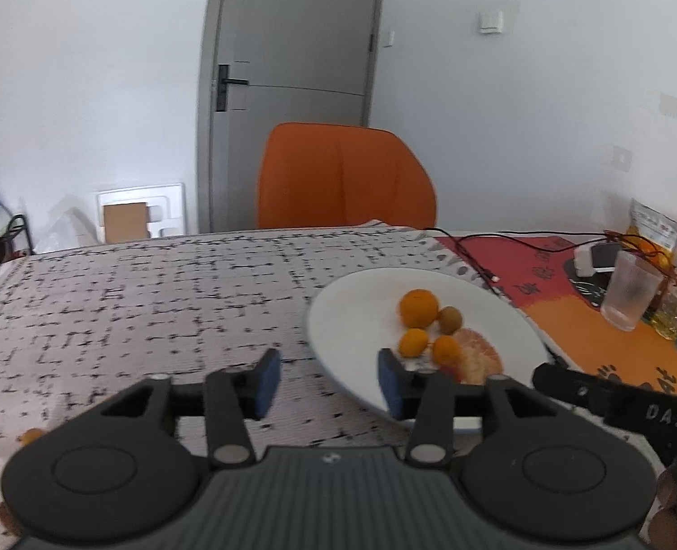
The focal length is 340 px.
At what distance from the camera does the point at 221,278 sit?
356 mm

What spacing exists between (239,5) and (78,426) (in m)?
1.744

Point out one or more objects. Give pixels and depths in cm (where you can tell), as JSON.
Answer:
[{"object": "glass", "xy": [629, 291]}, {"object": "small orange fruit", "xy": [30, 436]}, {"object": "orange chair", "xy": [345, 178], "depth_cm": 80.3}]

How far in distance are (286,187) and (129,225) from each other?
115.4 cm

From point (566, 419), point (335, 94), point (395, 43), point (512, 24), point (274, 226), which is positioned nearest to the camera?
point (566, 419)

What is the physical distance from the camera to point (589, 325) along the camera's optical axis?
1.201 ft

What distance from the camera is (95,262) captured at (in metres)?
0.355

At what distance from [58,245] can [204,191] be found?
787mm

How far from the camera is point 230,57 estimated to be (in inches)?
49.81

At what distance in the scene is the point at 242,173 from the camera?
5.121 feet

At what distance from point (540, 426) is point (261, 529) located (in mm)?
63

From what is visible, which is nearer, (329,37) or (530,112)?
(530,112)

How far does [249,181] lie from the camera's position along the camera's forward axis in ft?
5.230

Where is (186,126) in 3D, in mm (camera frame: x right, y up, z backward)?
(-716, 703, -1352)

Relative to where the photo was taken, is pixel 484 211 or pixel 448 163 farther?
pixel 448 163

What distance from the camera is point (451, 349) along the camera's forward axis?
0.260 metres

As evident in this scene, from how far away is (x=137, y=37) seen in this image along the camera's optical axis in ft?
3.409

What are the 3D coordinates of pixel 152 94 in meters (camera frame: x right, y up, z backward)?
(-0.860, 0.844, -1.213)
